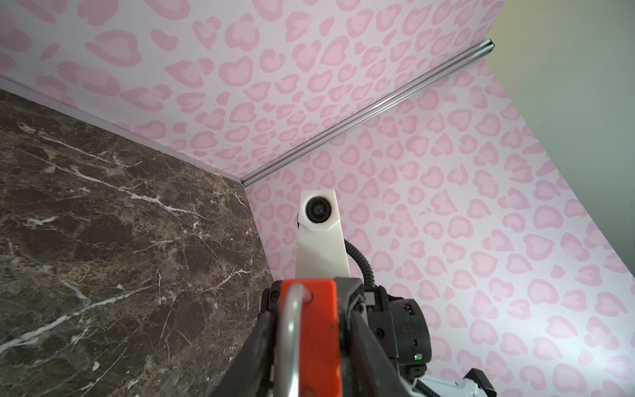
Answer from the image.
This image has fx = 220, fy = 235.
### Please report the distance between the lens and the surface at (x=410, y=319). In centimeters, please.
Maybe 22.1 cm.

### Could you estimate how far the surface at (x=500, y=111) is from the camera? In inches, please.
Close to 28.0 in.

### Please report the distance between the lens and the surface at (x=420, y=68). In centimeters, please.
72.6 cm, roughly.

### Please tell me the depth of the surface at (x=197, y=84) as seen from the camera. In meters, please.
About 0.448 m from the camera.

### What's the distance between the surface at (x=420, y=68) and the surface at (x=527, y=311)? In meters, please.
Approximately 0.750 m.

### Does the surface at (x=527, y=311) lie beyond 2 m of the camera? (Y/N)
N

